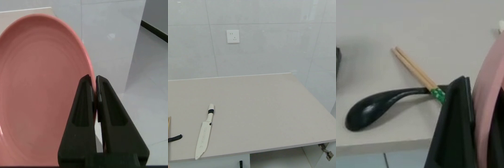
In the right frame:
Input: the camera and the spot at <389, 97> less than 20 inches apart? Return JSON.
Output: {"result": true}
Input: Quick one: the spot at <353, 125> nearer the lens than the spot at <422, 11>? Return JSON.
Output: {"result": true}
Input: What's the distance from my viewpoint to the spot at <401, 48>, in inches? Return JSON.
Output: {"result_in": 19.1}
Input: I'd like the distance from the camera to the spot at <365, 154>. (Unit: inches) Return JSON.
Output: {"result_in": 12.6}
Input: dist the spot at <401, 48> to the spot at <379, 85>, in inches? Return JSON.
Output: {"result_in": 4.4}
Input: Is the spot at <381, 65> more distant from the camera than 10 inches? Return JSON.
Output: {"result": true}
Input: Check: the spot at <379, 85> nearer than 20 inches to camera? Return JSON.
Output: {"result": true}
